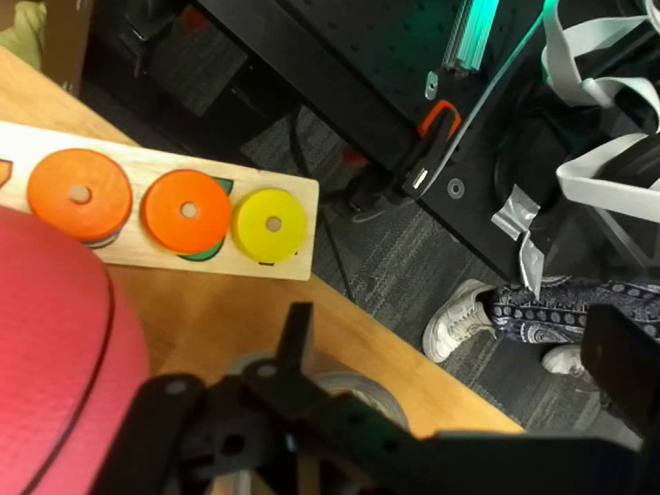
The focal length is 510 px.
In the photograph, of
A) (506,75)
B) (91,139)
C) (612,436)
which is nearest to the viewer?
(91,139)

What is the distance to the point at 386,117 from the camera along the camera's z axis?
447 millimetres

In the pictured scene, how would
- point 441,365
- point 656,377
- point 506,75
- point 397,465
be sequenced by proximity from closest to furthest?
point 397,465 → point 656,377 → point 506,75 → point 441,365

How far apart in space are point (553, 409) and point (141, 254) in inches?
65.72

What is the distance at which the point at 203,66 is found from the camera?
1115mm

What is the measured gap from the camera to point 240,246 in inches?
9.71

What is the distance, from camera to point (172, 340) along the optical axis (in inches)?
9.93

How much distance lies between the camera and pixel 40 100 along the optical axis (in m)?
0.231

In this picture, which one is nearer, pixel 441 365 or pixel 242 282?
pixel 242 282

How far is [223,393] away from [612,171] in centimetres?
38.9

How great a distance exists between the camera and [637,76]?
412mm

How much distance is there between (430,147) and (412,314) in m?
0.999

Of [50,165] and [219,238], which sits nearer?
[50,165]

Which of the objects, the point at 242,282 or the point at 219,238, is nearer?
the point at 219,238

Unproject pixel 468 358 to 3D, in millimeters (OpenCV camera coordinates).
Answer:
(406, 327, 1462)

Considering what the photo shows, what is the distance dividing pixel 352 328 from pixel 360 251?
1.012m

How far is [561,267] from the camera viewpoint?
1582mm

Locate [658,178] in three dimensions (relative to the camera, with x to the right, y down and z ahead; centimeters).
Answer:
(25.5, -5.3, 38.1)

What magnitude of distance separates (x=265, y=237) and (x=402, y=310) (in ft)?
3.768

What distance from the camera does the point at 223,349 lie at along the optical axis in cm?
26.2

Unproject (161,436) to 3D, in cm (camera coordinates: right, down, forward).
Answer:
(-3.0, 3.4, 9.3)

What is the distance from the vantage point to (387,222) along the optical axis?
1.329m

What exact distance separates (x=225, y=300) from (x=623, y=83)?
33.9 cm
